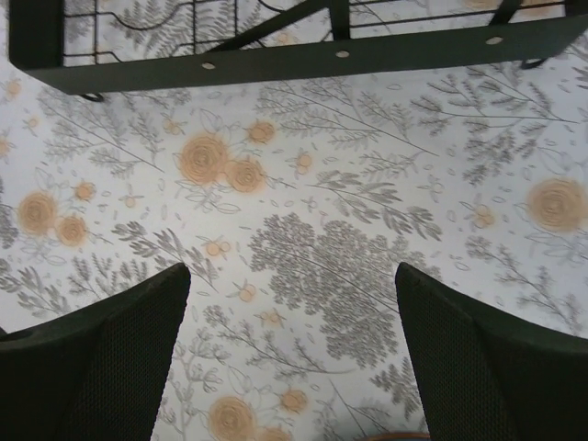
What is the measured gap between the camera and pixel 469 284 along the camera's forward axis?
0.885 feet

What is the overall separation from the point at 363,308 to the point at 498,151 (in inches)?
6.23

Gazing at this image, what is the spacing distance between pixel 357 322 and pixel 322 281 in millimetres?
41

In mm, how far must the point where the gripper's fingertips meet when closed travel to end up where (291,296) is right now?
148

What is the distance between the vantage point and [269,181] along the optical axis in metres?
0.30

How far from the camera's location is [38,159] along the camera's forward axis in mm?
339

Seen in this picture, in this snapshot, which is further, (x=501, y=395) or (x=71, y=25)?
(x=71, y=25)

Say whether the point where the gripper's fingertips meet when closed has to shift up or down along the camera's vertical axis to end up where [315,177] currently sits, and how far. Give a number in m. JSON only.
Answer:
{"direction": "up", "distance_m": 0.057}

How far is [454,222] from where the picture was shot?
0.900ft

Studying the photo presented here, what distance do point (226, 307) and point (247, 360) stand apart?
47mm

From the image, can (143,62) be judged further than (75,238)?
No

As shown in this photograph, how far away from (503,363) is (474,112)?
255 millimetres

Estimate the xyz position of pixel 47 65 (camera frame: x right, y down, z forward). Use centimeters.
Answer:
(-20.5, -13.2, 29.6)

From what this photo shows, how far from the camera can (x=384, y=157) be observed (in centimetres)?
28.6

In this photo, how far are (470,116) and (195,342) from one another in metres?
0.29

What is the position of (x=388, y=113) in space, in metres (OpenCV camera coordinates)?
(0.075, -0.089, 0.288)

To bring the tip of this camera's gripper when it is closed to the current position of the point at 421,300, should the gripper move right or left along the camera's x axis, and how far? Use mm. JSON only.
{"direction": "right", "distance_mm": 42}

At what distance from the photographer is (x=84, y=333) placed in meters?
0.08

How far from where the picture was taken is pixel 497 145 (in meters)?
0.27

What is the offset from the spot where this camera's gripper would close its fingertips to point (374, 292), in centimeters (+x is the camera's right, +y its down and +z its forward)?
(6.4, 3.4, 13.2)

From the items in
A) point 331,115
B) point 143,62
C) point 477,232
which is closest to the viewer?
point 143,62

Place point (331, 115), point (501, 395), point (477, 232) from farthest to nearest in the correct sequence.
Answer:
point (331, 115) → point (477, 232) → point (501, 395)

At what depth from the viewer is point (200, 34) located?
0.32 metres

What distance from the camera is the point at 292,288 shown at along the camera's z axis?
0.958 feet

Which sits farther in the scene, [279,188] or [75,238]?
[75,238]

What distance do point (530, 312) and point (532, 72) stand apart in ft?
0.59

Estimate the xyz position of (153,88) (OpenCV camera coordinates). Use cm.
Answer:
(-11.7, -11.3, 29.8)
